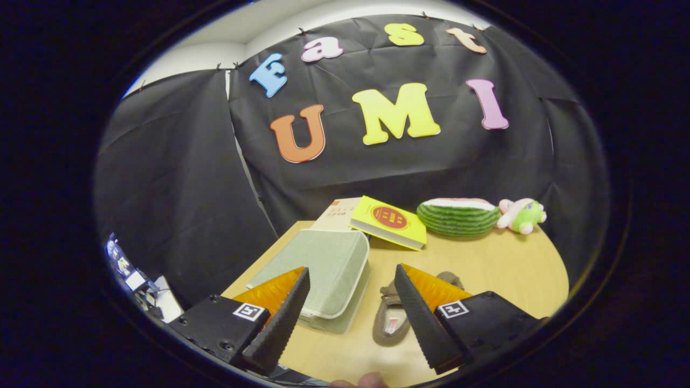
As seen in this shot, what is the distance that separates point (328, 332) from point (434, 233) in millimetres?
520

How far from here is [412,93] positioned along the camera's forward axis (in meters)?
0.618

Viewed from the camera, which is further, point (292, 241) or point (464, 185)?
point (464, 185)

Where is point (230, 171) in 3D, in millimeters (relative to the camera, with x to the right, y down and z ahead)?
(-737, -205, 884)

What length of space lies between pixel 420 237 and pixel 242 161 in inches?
44.36

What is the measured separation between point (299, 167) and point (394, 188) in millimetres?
514

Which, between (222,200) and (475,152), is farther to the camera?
(222,200)

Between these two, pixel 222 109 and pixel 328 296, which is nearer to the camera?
pixel 328 296

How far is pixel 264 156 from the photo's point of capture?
931mm

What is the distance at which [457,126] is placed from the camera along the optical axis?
2.014 feet

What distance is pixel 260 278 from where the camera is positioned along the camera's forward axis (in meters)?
0.310

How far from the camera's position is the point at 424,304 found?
7.9cm

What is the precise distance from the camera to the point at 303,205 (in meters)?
0.994

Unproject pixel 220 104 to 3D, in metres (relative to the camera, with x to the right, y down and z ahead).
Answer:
(-0.863, -0.726, 0.741)

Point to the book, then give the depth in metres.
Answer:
(389, 221), 0.573 metres

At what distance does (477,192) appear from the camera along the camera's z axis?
27.40 inches

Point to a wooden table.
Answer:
(506, 264)

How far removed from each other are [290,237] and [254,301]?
827 millimetres

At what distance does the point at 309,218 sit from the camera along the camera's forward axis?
1.028 m
